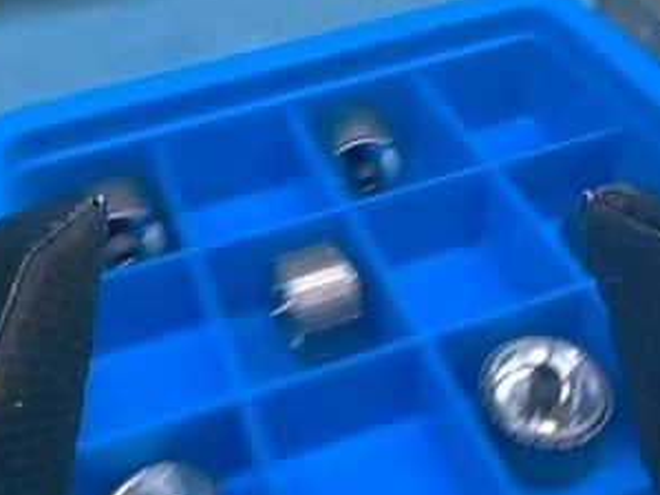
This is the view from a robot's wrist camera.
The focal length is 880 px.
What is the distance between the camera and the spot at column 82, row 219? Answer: Estimated at 9.5 centimeters.
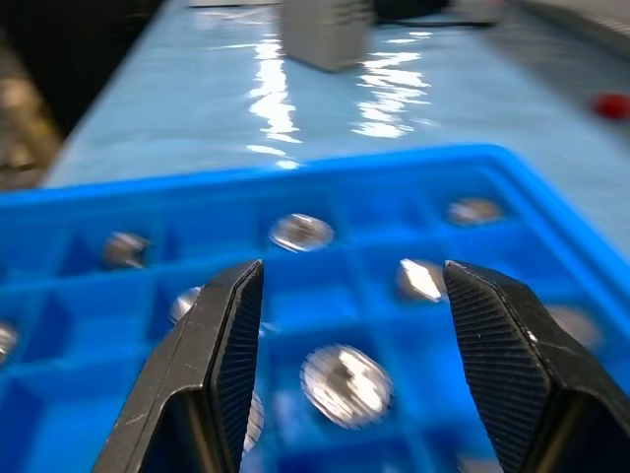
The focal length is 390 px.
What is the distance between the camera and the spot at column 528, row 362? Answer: Estimated at 6.5 centimeters.
